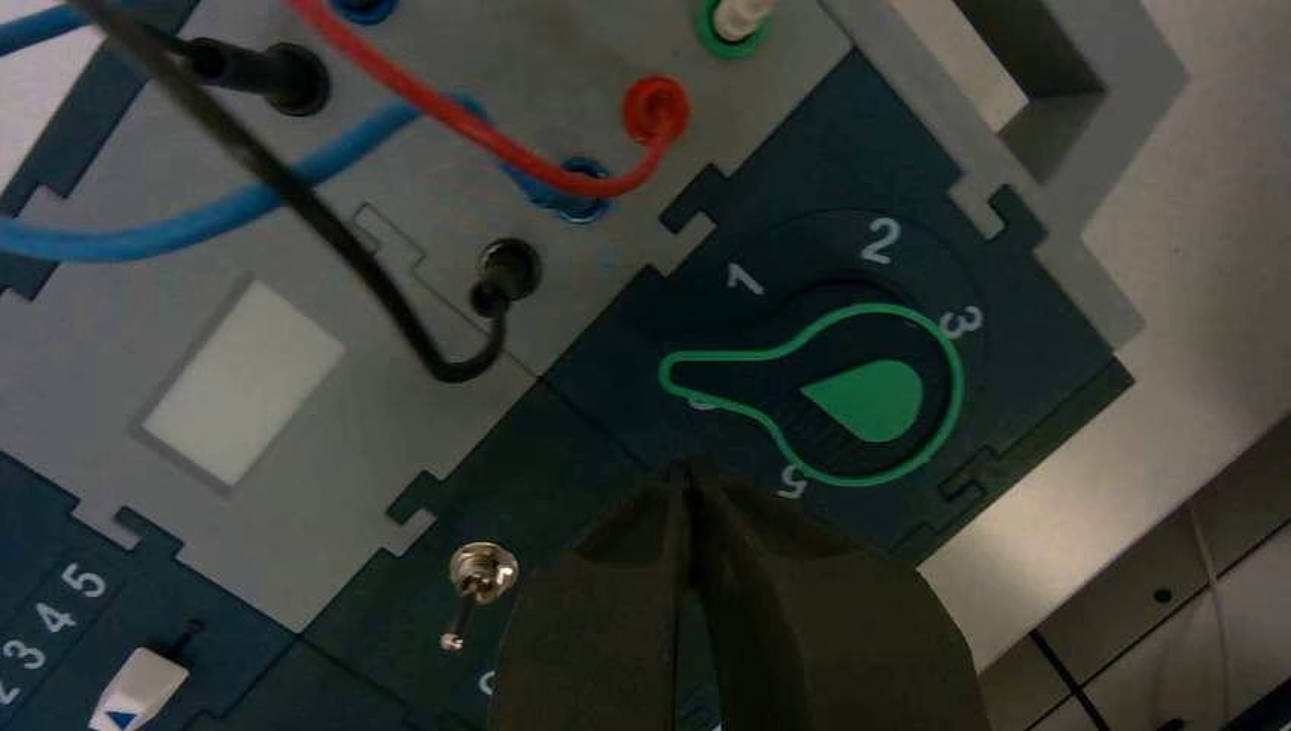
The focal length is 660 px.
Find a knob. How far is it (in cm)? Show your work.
Location: (853, 399)
Endpoints: (776, 447), (863, 303)
Apparent size = sqrt((863 - 776)^2 + (447 - 303)^2) = 168 px
Physical size ≈ 3.5 cm
Distance = focal length * physical size / apparent size = 660 * 3.5 / 168 = 13.8 cm
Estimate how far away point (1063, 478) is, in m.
0.272
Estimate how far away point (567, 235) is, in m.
0.145
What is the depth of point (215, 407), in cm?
15.4
